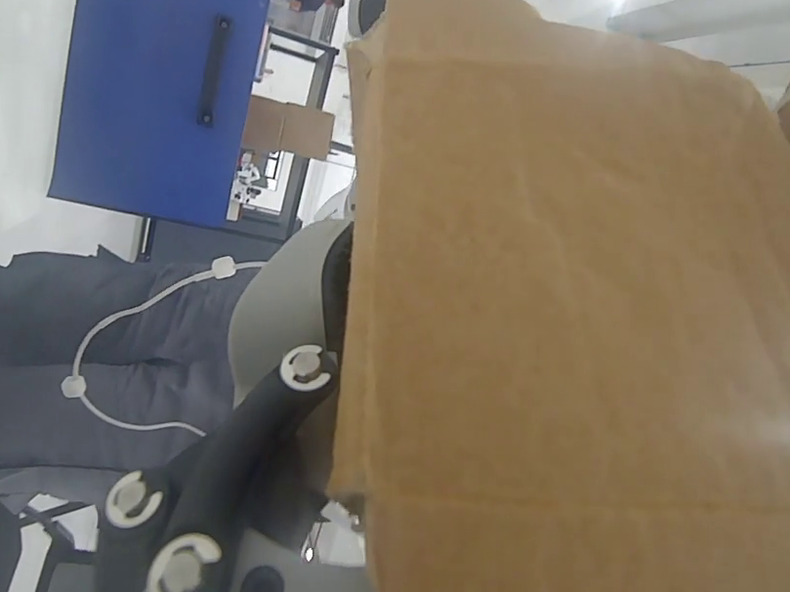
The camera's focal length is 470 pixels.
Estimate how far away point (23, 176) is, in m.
0.42
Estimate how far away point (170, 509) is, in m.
0.07
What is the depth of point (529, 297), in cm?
7.4
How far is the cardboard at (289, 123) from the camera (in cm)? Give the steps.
True size: about 7.7 cm
Edges: (284, 150), (293, 104)
Size in pixels = sqrt((293 - 284)^2 + (150 - 104)^2) = 47 px
Depth = focal length * true size / size in pixels = 470 * 7.7 / 47 = 77.0 cm
